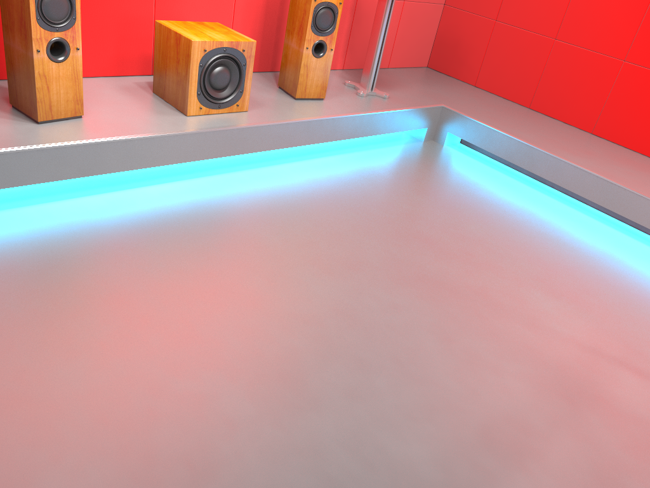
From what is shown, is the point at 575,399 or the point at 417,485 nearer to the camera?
the point at 417,485

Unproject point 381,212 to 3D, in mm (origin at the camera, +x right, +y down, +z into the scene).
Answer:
(282, -156, 2797)

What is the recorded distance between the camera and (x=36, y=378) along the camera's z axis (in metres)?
1.53

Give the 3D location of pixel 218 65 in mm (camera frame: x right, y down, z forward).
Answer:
(-515, -857, 2710)

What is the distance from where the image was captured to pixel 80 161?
7.48ft

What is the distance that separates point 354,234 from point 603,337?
110 centimetres

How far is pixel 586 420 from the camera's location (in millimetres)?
1798

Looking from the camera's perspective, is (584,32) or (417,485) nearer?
(417,485)

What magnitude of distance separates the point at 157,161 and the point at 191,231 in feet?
1.41

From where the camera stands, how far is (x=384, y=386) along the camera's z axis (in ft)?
5.76

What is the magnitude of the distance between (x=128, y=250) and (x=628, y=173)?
110 inches

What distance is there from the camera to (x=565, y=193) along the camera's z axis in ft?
11.5

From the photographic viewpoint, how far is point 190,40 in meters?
2.54

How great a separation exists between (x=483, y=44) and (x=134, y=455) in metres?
3.98

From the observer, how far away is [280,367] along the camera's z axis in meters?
1.74

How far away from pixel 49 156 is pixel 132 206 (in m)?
0.37

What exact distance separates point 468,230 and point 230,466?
1.80 m

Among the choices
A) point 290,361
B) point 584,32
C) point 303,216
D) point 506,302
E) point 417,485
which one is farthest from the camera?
point 584,32

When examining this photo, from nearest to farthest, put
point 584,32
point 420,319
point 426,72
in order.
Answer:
1. point 420,319
2. point 584,32
3. point 426,72

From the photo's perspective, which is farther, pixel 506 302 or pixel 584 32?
pixel 584 32

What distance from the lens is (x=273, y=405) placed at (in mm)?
1605

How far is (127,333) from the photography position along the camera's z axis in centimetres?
174

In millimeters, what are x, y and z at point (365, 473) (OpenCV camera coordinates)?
(105, 598, 1467)
